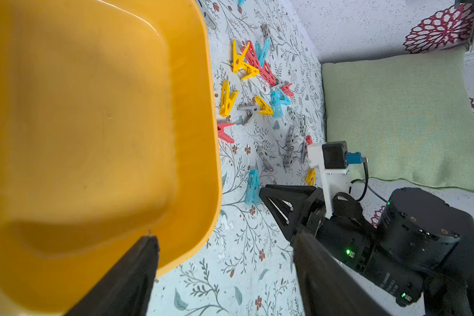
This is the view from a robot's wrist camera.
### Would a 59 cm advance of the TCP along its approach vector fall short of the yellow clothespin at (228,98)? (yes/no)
No.

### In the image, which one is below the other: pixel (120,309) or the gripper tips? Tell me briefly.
Pixel (120,309) appears below the gripper tips in the image.

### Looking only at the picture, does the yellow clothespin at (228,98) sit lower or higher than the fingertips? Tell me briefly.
In the picture, the yellow clothespin at (228,98) appears higher than the fingertips.

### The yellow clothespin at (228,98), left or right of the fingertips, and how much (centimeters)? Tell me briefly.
Close to 0.4 cm to the left.

